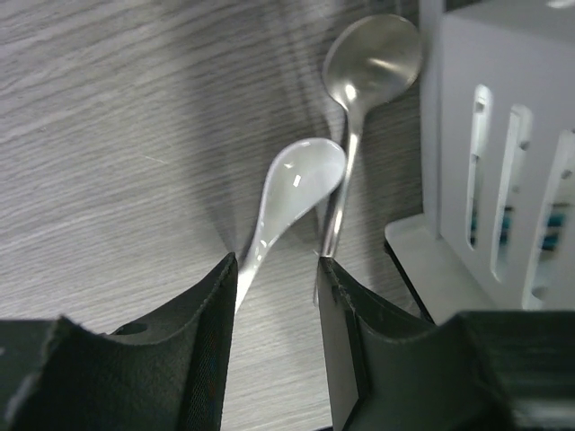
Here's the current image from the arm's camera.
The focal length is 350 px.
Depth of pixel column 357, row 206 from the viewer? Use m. 0.147 meters
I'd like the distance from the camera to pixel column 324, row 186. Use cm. 13.1 centimeters
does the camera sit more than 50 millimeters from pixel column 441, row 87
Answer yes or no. yes
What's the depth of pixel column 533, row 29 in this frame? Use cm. 6.2 centimeters
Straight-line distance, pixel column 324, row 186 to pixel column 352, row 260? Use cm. 4.9 centimeters
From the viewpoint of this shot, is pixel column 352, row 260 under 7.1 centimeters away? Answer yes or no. no
